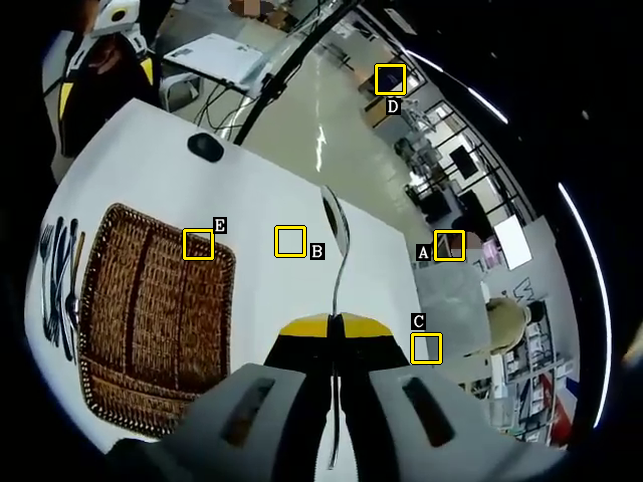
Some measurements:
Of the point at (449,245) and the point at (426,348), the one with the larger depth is the point at (449,245).
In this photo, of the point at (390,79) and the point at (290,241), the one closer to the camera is the point at (290,241).
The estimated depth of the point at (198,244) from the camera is 31.4 cm.
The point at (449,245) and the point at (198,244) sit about 168.8 cm from each other.
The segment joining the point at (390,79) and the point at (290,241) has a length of 633.2 cm.
